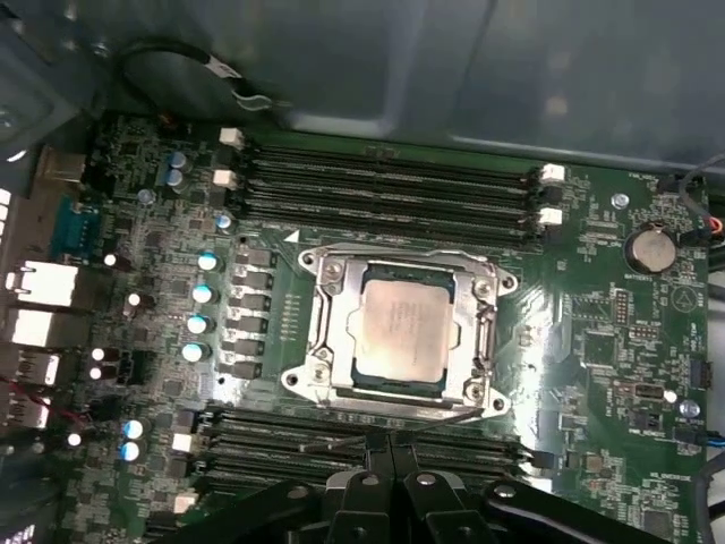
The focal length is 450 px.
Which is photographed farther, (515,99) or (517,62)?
(515,99)

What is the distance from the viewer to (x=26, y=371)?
18.8 cm

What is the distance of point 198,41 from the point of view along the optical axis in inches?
6.53

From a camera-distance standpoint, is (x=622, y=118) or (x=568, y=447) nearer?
(x=622, y=118)

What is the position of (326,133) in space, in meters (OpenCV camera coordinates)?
(-0.016, -0.071, 0.221)

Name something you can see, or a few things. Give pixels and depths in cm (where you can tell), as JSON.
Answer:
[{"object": "cpu cover", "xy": [332, 297], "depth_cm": 20.5}, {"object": "thin wire lever", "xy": [460, 417]}]

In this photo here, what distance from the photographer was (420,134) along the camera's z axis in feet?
0.697

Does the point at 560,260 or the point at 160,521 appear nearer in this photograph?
the point at 160,521

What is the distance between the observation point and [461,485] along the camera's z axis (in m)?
0.113

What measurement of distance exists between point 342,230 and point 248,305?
0.056 meters

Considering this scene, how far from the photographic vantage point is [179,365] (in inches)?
8.05

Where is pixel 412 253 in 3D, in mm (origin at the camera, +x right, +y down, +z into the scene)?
(25, -11, 209)

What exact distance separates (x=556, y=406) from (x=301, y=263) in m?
0.133

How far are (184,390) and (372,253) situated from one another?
0.347ft

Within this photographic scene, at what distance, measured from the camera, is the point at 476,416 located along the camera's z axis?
0.657 ft

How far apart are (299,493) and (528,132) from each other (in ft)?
0.573

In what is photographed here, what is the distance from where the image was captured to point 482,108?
185 millimetres

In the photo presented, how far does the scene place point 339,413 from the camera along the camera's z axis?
0.201 metres
